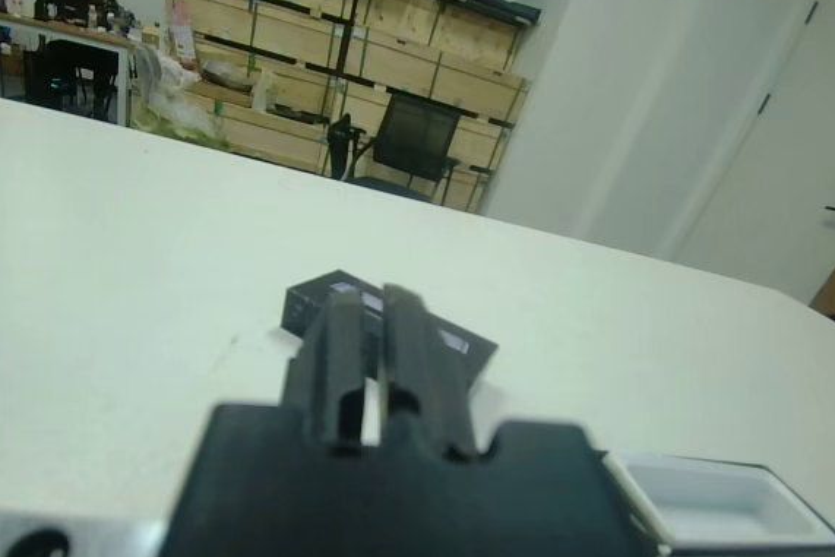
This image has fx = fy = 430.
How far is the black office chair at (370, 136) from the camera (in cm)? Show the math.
Physical size ~ 60.1 cm
Edges: (329, 127), (446, 155)
Size in the image = sqrt((446 - 329)**2 + (155 - 127)**2) = 120 px
Depth = focal length * physical size / size in the image = 430 * 60.1 / 120 = 215.4 cm
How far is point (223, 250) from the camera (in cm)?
31.7
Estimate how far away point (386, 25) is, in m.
2.383
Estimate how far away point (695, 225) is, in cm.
249.4
